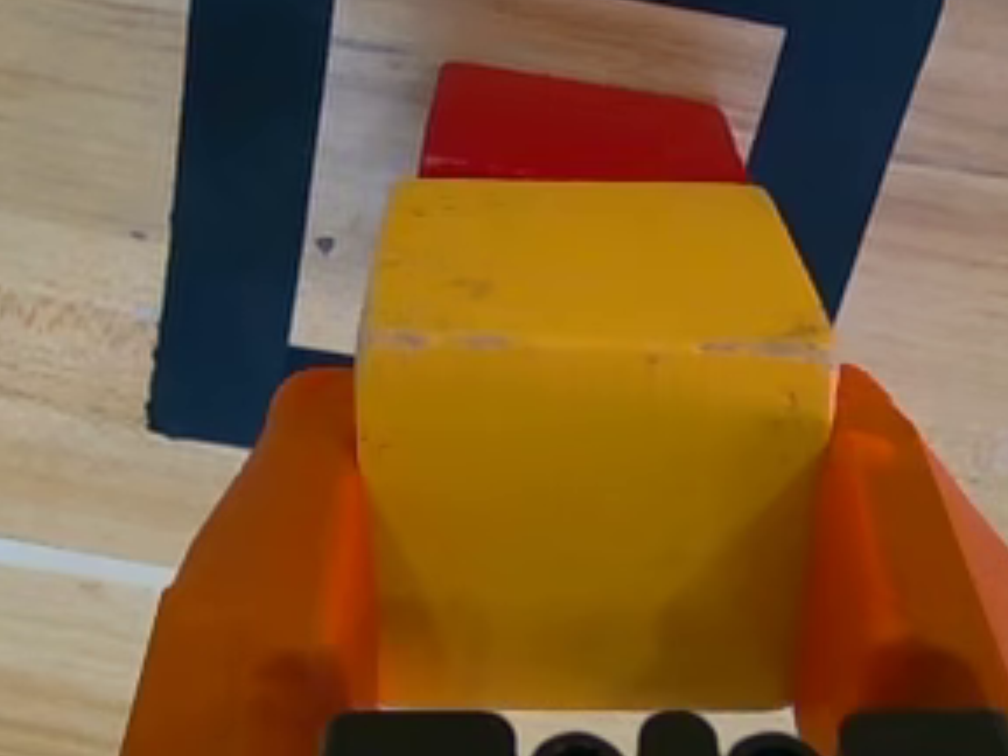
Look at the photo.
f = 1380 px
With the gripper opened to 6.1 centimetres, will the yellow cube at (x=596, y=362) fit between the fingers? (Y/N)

Y

